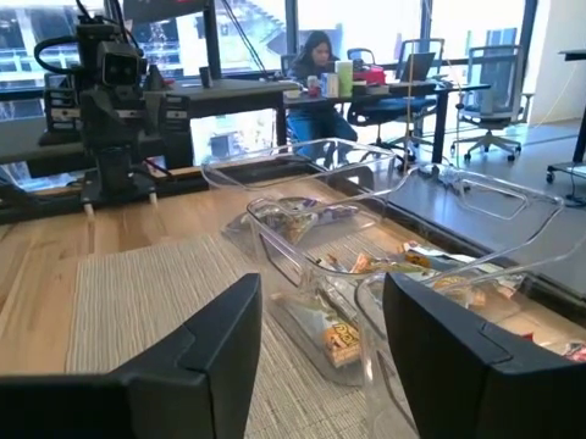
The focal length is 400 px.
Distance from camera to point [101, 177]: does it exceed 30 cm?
yes
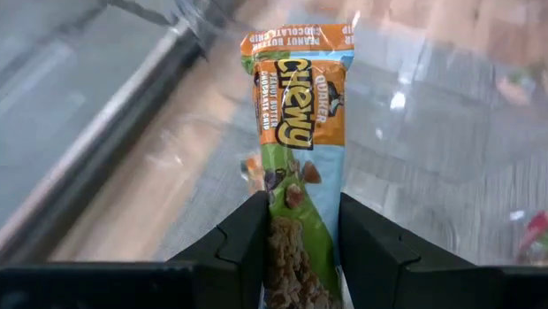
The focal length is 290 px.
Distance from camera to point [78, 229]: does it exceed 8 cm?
yes
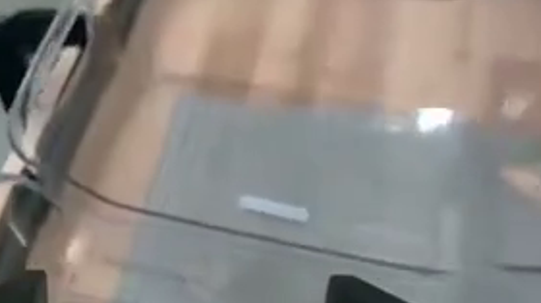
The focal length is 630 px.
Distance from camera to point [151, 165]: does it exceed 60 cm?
no
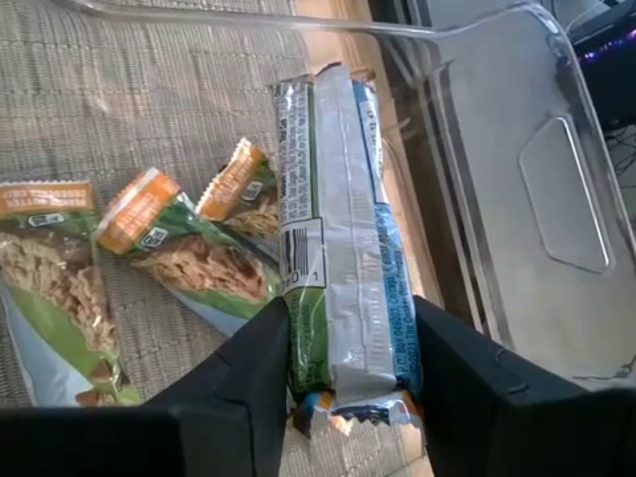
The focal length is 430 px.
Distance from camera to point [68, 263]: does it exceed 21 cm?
no
